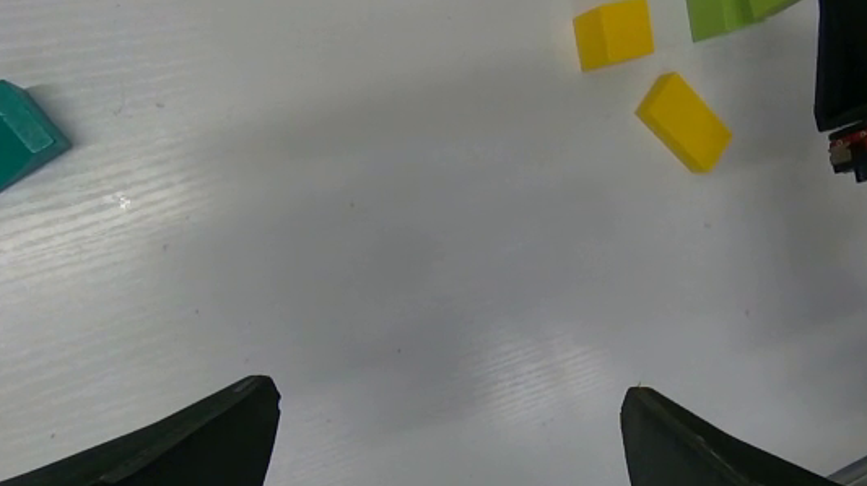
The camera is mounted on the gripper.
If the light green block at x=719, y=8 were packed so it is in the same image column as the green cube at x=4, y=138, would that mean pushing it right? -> no
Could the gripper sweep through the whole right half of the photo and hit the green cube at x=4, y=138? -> no
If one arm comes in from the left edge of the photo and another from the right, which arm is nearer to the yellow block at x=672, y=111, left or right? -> right
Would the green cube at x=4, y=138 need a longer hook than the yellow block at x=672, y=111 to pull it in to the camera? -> no
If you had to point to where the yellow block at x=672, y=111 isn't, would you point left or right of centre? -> left
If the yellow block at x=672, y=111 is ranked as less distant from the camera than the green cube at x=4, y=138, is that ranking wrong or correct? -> wrong
